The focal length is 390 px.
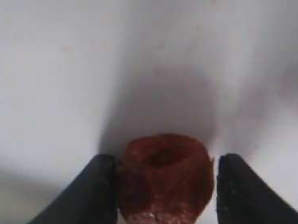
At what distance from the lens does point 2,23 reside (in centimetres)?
11.1

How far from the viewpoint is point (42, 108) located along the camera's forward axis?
4.73 inches

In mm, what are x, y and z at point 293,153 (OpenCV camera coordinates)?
(48, 14, 133)

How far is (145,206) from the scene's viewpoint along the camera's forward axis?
108 mm

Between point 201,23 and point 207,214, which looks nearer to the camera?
point 201,23

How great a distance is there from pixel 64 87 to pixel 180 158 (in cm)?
4.0

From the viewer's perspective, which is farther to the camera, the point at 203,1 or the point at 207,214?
the point at 207,214

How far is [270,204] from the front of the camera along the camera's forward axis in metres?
0.089

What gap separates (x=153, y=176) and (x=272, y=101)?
1.86 inches

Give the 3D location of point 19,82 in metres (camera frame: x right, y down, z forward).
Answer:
(-0.038, -0.009, 0.117)

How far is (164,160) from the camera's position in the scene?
0.370 feet

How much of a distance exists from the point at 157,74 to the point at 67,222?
0.053m

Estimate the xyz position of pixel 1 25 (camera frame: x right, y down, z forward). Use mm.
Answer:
(-41, -24, 111)

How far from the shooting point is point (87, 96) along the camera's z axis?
0.394ft

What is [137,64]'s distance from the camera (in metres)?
0.118

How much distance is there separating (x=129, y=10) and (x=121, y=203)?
0.178 ft

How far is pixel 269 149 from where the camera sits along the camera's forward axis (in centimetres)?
13.2

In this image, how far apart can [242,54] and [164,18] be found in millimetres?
27

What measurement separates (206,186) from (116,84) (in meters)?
0.040

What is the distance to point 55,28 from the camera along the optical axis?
0.113 m
